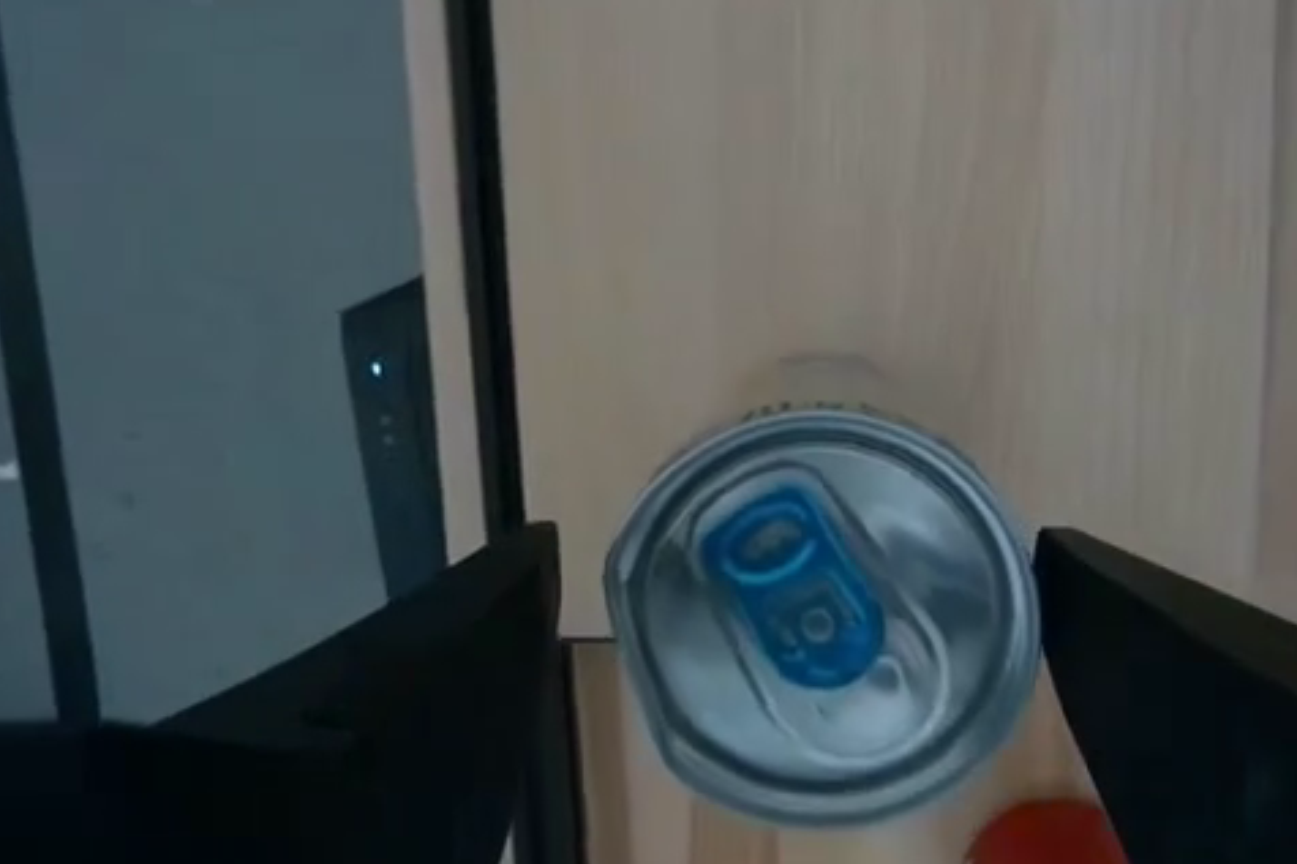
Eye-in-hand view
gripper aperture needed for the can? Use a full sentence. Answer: A gripper closing on the can needs an opening of about 0.051 m.
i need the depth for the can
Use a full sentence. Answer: The picture puts the can at a depth of 0.103 m.
